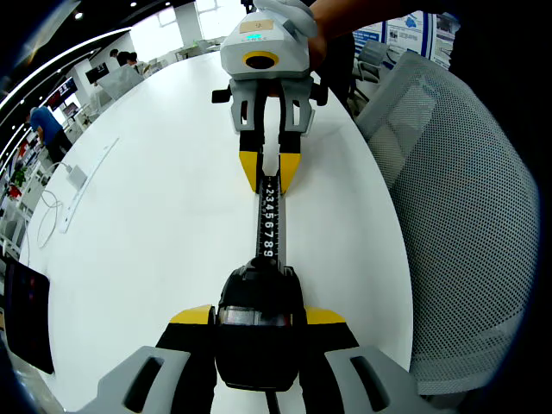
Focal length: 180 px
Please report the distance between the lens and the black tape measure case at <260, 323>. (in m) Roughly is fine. Roughly 0.07m from the viewpoint.
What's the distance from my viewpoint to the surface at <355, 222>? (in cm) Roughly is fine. 18cm from the camera.
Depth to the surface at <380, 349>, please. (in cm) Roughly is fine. That's 12cm.
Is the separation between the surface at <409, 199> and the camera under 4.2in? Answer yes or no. No
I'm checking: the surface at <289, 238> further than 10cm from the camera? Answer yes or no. Yes
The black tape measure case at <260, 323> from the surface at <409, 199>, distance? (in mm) roughly 244mm
